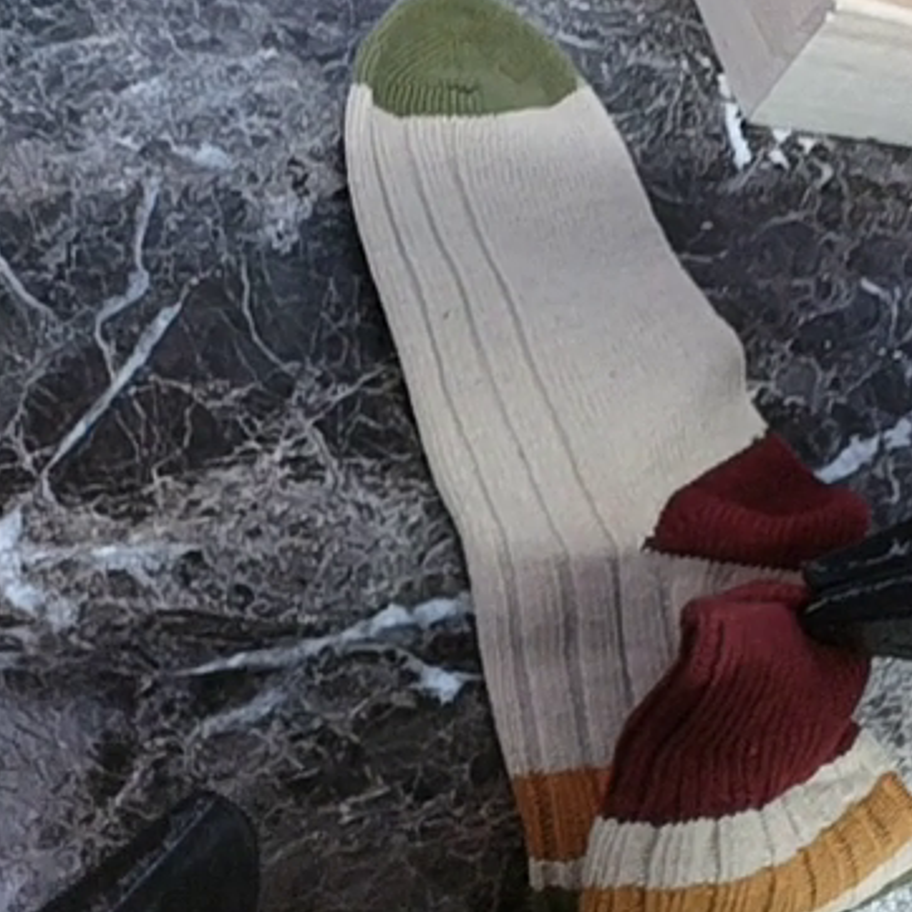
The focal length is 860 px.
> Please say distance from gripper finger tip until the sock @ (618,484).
9.6 cm
